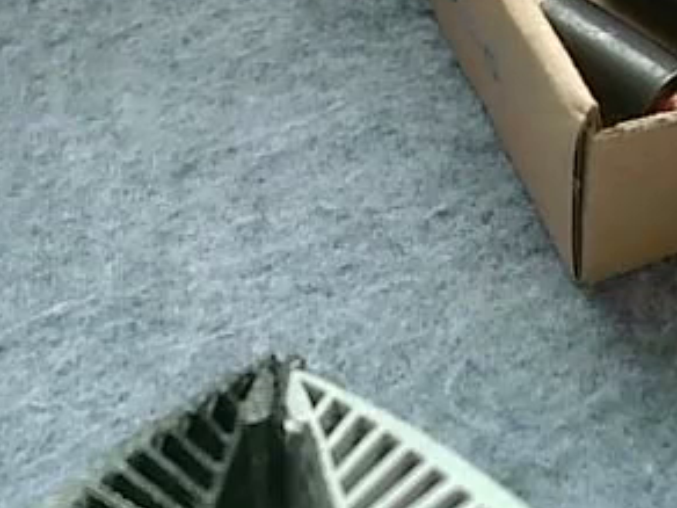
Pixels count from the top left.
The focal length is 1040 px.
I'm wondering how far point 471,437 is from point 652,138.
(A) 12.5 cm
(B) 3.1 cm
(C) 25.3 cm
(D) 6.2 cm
(D)
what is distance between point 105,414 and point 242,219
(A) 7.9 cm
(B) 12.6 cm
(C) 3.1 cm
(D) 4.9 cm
(D)
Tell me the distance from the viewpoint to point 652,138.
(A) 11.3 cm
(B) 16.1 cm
(B)
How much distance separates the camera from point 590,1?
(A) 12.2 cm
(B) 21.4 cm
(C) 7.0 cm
(B)
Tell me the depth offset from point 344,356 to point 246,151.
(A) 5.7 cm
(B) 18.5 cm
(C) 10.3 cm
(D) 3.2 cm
(D)
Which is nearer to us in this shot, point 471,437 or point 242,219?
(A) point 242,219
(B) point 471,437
(B)
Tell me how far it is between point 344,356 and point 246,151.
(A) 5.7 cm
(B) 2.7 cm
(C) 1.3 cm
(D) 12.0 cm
(A)
